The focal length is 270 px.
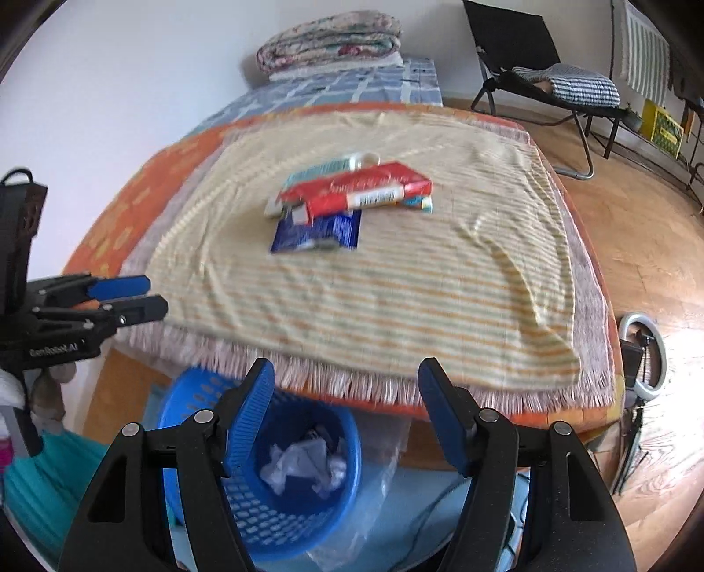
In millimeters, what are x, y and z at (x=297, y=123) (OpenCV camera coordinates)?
(-99, -342, 467)

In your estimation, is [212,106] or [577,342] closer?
[577,342]

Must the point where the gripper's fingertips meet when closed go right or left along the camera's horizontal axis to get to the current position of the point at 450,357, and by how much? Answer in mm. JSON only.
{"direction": "right", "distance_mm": 81}

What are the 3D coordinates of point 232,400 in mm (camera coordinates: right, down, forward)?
(-39, 37, 81)

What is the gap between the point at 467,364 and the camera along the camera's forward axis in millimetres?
191

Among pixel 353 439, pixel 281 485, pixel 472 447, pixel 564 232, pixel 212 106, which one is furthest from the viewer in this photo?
pixel 212 106

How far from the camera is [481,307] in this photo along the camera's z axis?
21.5 centimetres

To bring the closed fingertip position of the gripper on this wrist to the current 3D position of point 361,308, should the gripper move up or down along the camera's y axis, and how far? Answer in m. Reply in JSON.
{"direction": "up", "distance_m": 0.023}

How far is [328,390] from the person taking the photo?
201 millimetres

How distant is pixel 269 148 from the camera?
16.72 inches

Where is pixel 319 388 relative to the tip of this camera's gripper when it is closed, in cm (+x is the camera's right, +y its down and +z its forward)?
(-2.2, 3.9, 7.4)

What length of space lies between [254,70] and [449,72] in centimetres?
120.2

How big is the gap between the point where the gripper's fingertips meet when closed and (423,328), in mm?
105

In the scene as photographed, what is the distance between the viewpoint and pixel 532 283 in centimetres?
21.5

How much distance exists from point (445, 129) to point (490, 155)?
10.6 cm

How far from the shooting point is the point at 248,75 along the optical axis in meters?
1.08

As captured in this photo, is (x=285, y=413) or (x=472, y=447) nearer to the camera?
(x=472, y=447)

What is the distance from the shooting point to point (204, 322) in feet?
0.80

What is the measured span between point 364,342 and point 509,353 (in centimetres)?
12.2

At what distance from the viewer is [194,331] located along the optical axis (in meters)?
0.24

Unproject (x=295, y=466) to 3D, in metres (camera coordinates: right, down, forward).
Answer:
(-0.086, 0.294, 0.384)

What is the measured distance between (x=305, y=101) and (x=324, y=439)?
0.91 metres

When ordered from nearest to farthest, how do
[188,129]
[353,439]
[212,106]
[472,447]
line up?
[472,447] → [353,439] → [188,129] → [212,106]

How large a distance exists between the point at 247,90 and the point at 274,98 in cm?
56.2

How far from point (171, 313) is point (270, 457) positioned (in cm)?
31.9

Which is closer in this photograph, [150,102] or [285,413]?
[285,413]

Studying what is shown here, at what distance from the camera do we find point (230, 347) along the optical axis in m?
0.23
